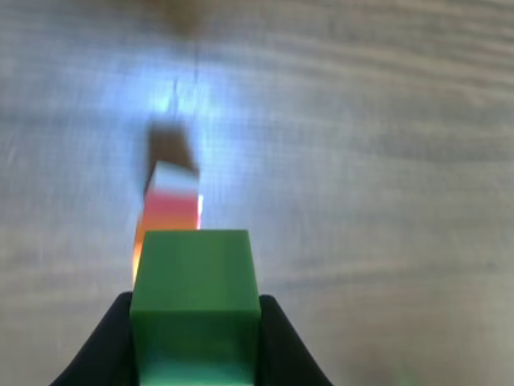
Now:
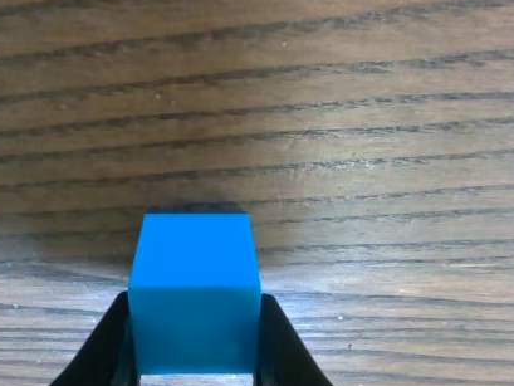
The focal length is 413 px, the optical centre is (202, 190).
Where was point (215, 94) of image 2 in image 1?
out of view
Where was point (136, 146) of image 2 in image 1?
out of view
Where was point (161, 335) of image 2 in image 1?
on the gripper
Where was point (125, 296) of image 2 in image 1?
on the gripper
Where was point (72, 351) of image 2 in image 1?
[84, 30]
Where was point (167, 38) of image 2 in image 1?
out of view
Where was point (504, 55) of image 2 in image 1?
out of view
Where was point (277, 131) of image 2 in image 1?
out of view
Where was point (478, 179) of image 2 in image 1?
out of view
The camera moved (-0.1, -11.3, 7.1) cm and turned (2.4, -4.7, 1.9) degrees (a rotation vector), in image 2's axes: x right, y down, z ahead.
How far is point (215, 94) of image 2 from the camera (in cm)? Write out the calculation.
In image 1: out of view, so can't triangulate
Depth by eye ≈ 9.0 cm
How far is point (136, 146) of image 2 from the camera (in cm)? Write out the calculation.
In image 1: out of view, so can't triangulate
Depth by eye ≈ 9.5 cm
